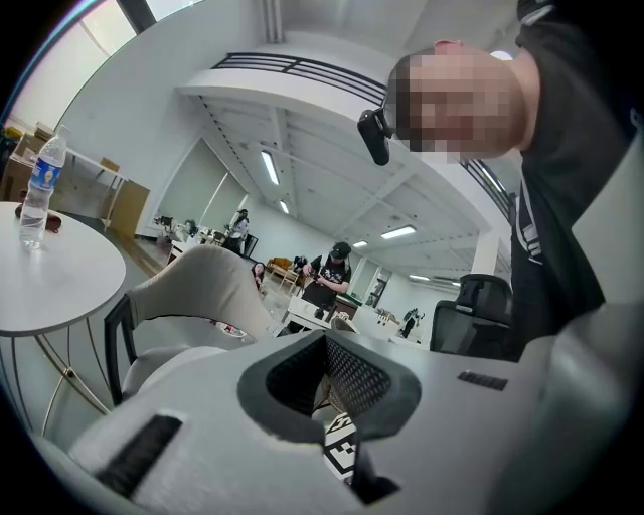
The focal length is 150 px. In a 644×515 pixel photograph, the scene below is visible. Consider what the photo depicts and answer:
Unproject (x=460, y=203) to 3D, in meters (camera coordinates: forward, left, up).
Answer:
(1.446, -1.722, 0.666)

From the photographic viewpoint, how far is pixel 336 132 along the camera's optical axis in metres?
1.723

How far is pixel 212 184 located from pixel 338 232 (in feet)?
13.276

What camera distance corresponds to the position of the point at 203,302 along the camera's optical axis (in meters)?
0.451

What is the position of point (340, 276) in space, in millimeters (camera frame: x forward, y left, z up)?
(1697, -210, -216)

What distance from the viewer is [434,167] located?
4.241 ft

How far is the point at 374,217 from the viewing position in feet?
11.701

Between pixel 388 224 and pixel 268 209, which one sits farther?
pixel 268 209

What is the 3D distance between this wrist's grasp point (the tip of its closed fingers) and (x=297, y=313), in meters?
1.148

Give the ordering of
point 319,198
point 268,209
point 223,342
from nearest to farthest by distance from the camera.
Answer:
point 223,342 → point 319,198 → point 268,209

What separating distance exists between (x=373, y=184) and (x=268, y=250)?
12.067 ft

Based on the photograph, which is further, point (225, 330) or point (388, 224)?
point (388, 224)

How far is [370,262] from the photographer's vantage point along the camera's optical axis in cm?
465.8

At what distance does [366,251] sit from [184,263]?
4.761 m

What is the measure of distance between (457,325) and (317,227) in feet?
14.974

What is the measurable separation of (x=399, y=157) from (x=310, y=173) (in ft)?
7.081

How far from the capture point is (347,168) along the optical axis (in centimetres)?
241.8

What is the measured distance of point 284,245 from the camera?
476.5 cm

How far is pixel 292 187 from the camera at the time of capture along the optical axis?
414.5cm

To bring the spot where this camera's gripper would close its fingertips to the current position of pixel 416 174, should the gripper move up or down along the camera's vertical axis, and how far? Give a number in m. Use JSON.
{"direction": "up", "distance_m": 1.194}

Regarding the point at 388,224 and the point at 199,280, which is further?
the point at 388,224

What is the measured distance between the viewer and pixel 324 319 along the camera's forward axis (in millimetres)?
1264

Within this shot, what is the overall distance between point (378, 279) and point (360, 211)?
2306mm

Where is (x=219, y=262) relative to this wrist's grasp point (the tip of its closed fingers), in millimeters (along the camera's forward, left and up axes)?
(392, 386, 35)

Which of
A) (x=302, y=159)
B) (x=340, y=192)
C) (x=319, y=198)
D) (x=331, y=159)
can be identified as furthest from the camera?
(x=319, y=198)

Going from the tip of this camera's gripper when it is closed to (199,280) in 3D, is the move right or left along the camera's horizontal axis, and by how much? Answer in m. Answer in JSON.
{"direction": "left", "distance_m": 0.431}

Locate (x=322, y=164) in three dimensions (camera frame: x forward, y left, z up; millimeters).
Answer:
(2613, -10, 1754)
